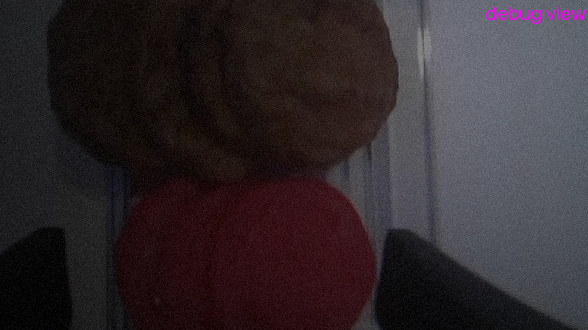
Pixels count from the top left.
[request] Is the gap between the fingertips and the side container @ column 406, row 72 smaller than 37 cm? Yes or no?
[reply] yes
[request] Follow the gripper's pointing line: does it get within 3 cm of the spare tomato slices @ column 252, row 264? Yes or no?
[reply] no
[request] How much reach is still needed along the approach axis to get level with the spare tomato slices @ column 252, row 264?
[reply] about 9.1 cm
